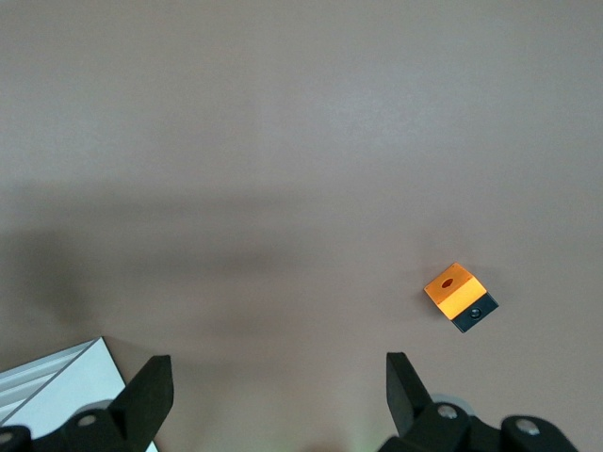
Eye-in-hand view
How far is the point at (541,212) from where the picture was taken?
a: 0.92 meters b: 0.59 meters c: 0.38 meters d: 1.44 meters
b
Measure the straight-line distance from the point at (286,217) to the point at (555,370).
a: 0.56 meters b: 0.33 meters
a
At what distance from the camera does the point at (261,129) appear?
a: 0.28 meters b: 0.58 meters
b
In three-dimensional space, how far apart are the point at (261,129) and the point at (152,280)?
a: 0.32 meters b: 0.18 meters
a
Could you estimate how far the point at (397,251) is from the camera?
a: 0.61 meters b: 1.32 meters
a
What is the distance between the camera and the point at (494,404)?
a: 0.37 meters b: 2.16 meters c: 0.67 meters d: 1.20 meters
c
Where along the depth axis is the point at (152,280), counting from the camera?
a: 0.64 meters b: 0.32 meters
a
I'd like the distance from the camera to the point at (555,370).
a: 0.46 meters b: 0.65 meters
b
